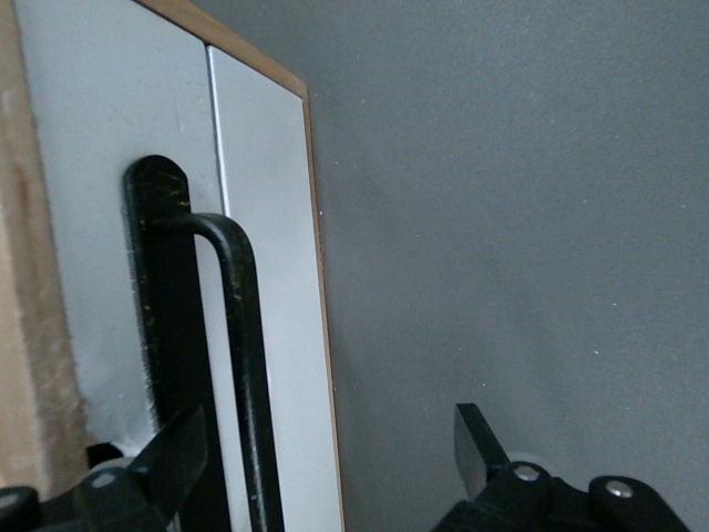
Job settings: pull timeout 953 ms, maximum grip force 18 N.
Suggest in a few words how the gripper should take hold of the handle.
Close the jaws around the bar.
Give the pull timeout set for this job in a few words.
953 ms
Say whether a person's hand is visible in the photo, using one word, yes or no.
No
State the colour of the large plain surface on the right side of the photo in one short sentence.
The surface is grey.
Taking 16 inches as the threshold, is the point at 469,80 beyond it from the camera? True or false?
false
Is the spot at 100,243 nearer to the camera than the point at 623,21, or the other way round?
the spot at 100,243
